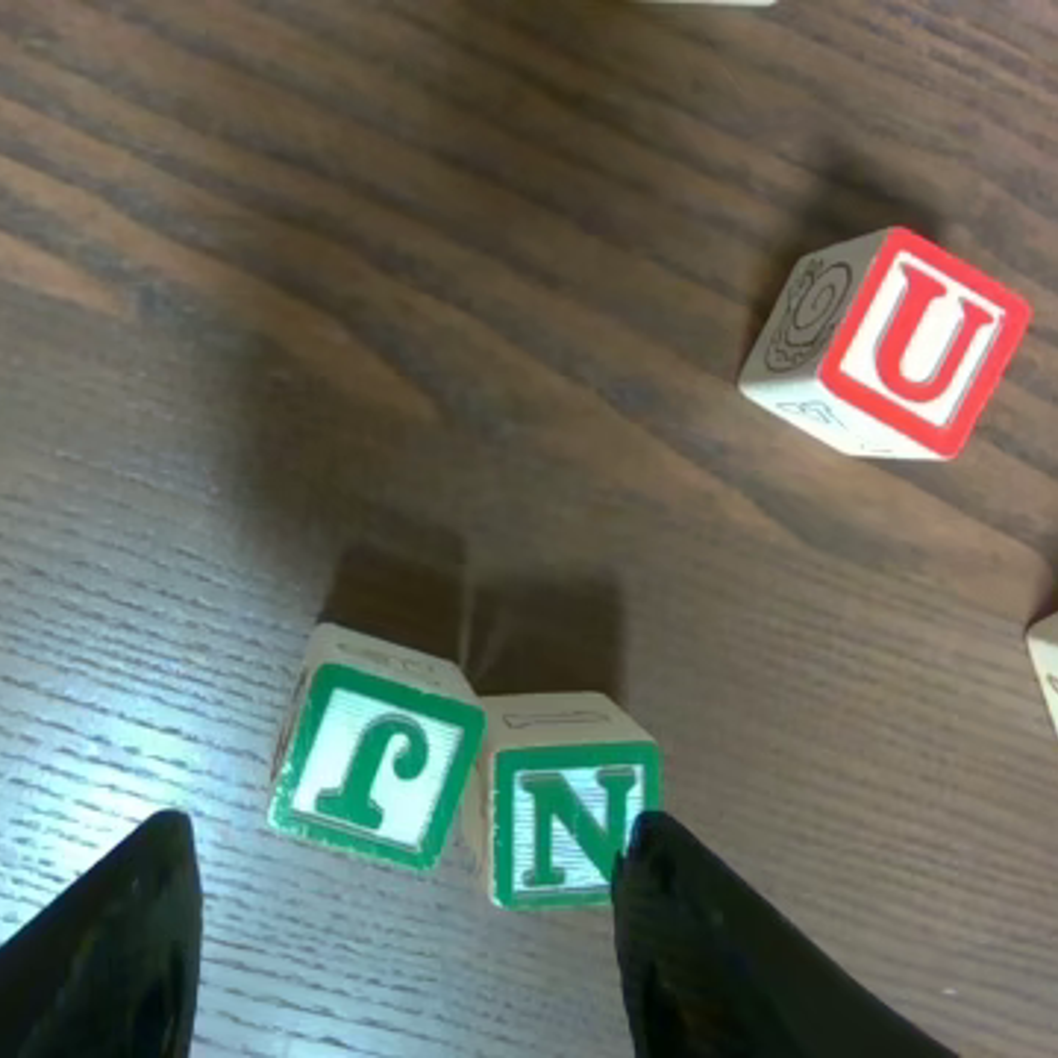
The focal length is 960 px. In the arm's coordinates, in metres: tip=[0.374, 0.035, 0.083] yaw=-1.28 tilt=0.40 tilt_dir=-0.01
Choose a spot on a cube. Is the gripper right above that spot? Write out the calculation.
Cube: pixel (383, 724)
Spot straight below the gripper: (347, 709)
Error right in the picture ~ 0.005 m
Error up in the picture ~ -0.003 m
Picture right, in the arm's axes = (cos(yaw), sin(yaw)) = (cos(-1.28), sin(-1.28)) = (0.287, -0.958)
Picture up, in the arm's axes = (-sin(yaw), cos(yaw)) = (0.958, 0.287)
Move = error right * picture right + error up * picture up = 0.005 * (0.287, -0.958) + (-0.003) * (0.958, 0.287) = (-0.001, -0.006) m
Target = tip + move = (0.374, 0.035) + (-0.001, -0.006) = (0.373, 0.029) m
Length of the move = sqrt((-0.001)**2 + (-0.006)**2) = 0.006 m
Lined up (within 0.02 m)? 0.006 < 0.02, so yes
